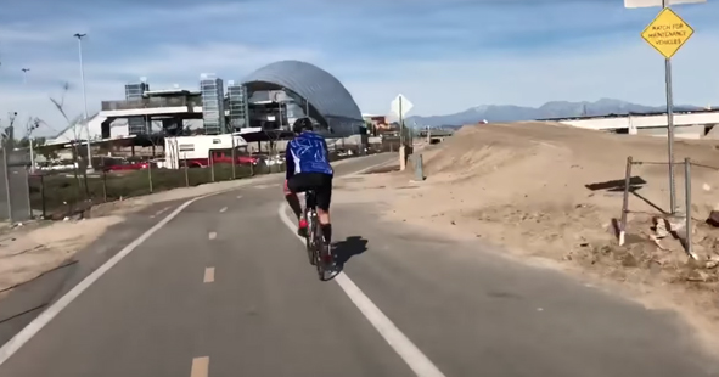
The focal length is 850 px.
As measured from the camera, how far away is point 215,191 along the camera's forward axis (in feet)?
120

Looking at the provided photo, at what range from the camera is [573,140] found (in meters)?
32.7

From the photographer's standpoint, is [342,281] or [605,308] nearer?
[605,308]

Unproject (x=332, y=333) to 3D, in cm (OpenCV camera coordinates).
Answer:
(-25, 134, 782)

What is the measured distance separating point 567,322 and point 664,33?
17.7ft

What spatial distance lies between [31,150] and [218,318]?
40.8 meters

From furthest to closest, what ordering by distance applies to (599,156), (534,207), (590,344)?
1. (599,156)
2. (534,207)
3. (590,344)

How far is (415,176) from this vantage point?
114ft

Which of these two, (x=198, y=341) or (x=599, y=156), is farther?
(x=599, y=156)

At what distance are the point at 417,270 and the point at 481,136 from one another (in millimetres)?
29190

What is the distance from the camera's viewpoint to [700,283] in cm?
932

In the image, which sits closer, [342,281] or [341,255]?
[342,281]

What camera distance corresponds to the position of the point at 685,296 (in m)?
8.88

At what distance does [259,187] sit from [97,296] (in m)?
26.9

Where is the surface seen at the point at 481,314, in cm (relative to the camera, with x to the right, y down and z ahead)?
(121, 125, 846)

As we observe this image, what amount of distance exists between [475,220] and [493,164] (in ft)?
44.2

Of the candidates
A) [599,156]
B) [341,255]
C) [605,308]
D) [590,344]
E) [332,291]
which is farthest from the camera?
[599,156]

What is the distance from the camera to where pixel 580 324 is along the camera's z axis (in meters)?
7.88

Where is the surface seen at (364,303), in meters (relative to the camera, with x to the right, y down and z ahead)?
(0.05, 1.24, 9.20)

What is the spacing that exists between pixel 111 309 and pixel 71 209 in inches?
789

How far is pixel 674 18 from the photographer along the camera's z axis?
1149cm

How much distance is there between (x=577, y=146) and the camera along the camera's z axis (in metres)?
29.8

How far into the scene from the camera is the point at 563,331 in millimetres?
7608
